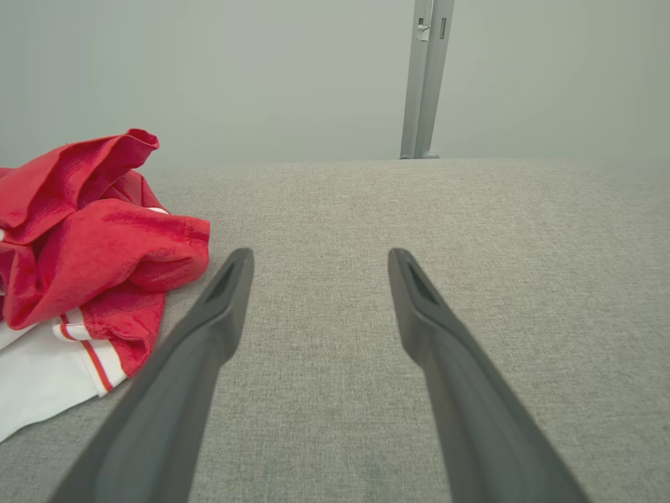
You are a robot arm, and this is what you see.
Query: Farther one, the spot at (414, 49) or the spot at (406, 135)?
Result: The spot at (406, 135)
Query: Which has the larger distance to the camera, the spot at (387, 459) or the spot at (204, 362)?
Result: The spot at (387, 459)
Query: Compare the depth of the spot at (507, 66) and the spot at (246, 459); which is closer to the camera?
Result: The spot at (246, 459)
Query: Depth of the spot at (358, 100) from the viewer (inches)?
Result: 26.9in
Query: Work out how far the spot at (358, 100) is from the spot at (387, 459). Use inches.
Result: 25.8in
